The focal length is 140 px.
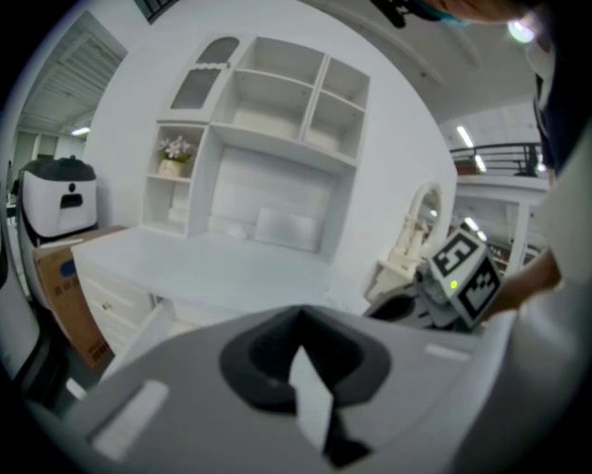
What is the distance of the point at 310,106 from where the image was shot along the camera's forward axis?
49.6 centimetres

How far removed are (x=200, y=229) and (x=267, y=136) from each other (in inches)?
21.78

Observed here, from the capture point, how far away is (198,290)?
28.4cm

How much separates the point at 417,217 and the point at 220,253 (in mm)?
1526

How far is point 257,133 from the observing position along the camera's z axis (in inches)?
19.62

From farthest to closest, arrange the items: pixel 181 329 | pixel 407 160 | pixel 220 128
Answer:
pixel 407 160 → pixel 220 128 → pixel 181 329

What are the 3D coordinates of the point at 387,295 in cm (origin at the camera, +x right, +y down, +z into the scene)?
(14.4, 9.2, 19.0)

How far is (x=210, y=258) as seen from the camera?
449mm

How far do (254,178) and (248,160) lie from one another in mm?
115

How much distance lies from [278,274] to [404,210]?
1.160 metres

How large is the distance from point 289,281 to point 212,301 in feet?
0.799

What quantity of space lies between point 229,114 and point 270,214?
599mm

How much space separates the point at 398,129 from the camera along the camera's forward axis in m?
0.818

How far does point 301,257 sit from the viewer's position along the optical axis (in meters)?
0.713

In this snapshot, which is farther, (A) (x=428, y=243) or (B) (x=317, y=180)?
(A) (x=428, y=243)

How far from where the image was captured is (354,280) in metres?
1.060

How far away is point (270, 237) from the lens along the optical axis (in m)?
0.805

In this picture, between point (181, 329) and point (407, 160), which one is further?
point (407, 160)

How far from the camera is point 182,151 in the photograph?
0.491 m

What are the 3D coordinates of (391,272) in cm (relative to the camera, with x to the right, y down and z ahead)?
(72.1, 27.2, 93.3)

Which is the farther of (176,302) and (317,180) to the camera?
(317,180)

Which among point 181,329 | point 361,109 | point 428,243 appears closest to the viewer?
point 181,329

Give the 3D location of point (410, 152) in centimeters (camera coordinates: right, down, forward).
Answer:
(96.0, -71.0, 88.5)
